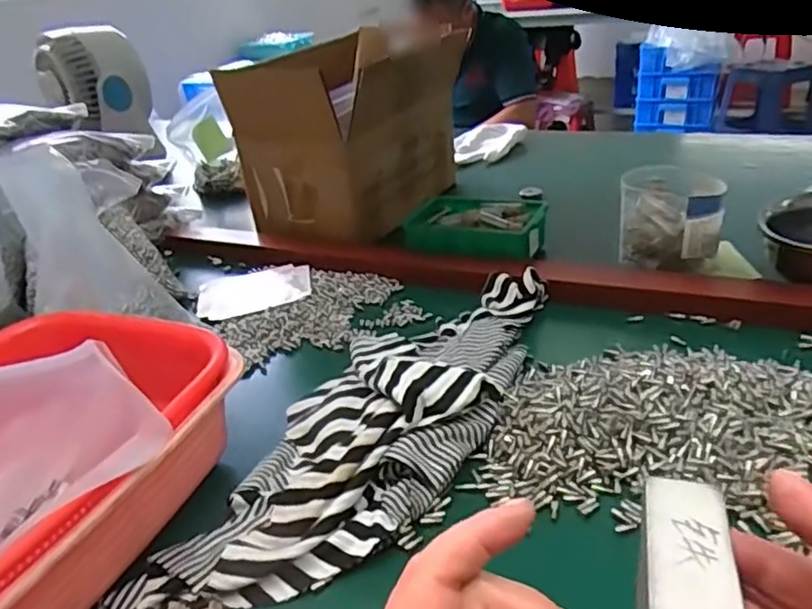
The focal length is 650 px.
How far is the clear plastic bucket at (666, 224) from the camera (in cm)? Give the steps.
Edges: (619, 215), (724, 215)
True span ~ 10.8 cm
Apparent span = 724 - 619 = 105 px
Depth = focal length * true span / apparent span = 650 * 10.8 / 105 = 66.9 cm
